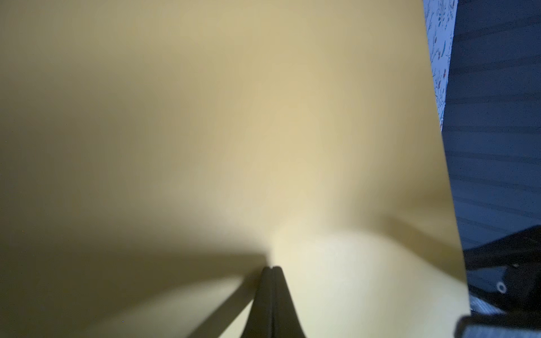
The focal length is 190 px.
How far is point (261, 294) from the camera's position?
7.5 cm

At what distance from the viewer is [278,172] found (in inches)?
3.69

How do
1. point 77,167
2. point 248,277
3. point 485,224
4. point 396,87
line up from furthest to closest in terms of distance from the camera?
point 485,224
point 396,87
point 248,277
point 77,167

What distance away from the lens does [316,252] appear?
0.110 meters

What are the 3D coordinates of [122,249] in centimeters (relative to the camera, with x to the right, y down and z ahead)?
(-5.6, 2.9, 7.2)

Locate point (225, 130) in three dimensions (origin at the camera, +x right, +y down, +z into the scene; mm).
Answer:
(-18, -15, 79)

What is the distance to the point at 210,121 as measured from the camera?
75 mm

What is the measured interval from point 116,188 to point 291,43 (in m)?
0.090

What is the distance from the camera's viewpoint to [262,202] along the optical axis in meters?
0.093

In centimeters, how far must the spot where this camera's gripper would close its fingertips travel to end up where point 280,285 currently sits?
1.8

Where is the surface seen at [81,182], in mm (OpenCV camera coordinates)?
(-62, 5, 62)

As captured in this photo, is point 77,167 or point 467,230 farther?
point 467,230

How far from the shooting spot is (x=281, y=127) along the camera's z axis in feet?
0.296

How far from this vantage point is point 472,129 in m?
0.385

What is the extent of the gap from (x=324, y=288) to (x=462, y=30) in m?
0.491

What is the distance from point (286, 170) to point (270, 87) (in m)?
0.037

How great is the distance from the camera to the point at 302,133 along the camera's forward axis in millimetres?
96

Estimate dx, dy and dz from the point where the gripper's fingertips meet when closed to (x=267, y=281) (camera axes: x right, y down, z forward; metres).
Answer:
(-0.001, -0.005, -0.014)

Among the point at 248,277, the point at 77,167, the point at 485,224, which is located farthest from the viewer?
the point at 485,224

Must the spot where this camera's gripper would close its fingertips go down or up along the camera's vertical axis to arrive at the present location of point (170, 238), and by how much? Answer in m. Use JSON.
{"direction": "up", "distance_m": 0.023}

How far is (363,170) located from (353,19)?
0.079 m

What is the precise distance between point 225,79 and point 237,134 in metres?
0.021

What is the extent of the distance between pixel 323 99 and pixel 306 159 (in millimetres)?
31

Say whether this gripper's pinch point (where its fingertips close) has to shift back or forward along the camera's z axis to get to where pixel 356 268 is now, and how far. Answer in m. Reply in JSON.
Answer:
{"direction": "forward", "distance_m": 0.031}

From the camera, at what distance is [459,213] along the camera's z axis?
46.8 cm

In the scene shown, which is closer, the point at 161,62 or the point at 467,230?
the point at 161,62

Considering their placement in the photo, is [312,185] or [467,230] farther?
[467,230]
